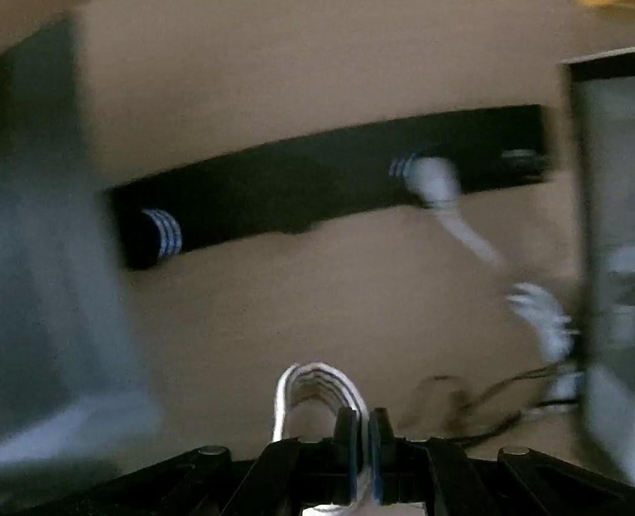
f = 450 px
| real distance point (50, 0) to point (47, 173) | 25 cm |
| z offset point (496, 234) from point (54, 444) | 19 cm |
| point (50, 0) z-depth | 32 cm |
| farther-by point (223, 50) vs point (47, 173) | 16 cm |
| deeper object, point (255, 484) vs point (163, 47) | Point (163, 47) |
